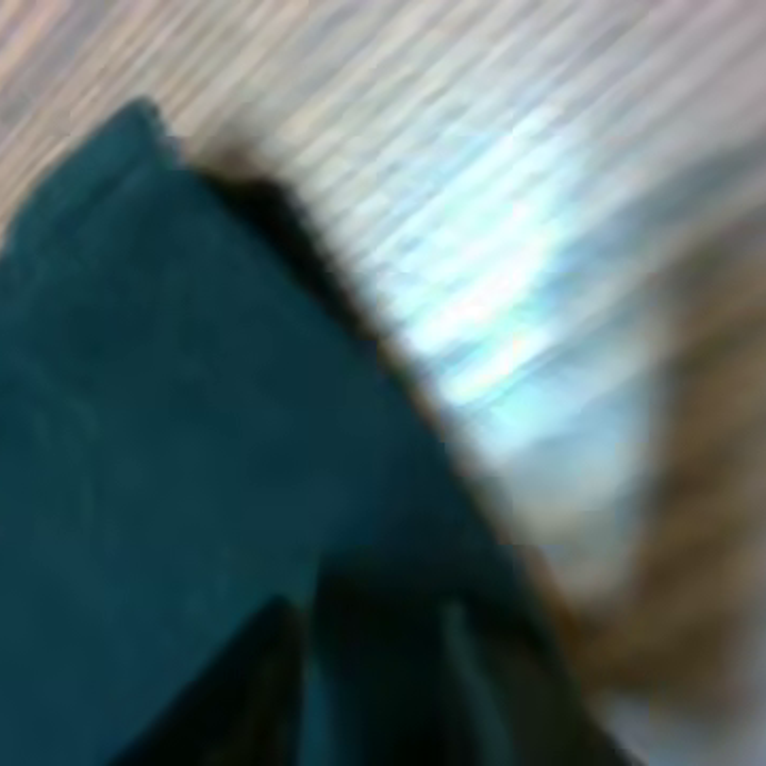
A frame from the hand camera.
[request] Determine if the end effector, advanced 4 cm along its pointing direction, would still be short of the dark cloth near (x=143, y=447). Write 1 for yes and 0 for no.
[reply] 0
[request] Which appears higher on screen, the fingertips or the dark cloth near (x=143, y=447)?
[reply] In the image, the dark cloth near (x=143, y=447) appears higher than the fingertips.
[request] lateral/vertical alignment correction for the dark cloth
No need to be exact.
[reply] You point straight at the dark cloth after moving 4 cm to the left and 1 cm up.
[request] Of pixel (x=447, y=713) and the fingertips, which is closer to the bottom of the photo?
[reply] Pixel (x=447, y=713) is closer to the bottom edge than the fingertips.
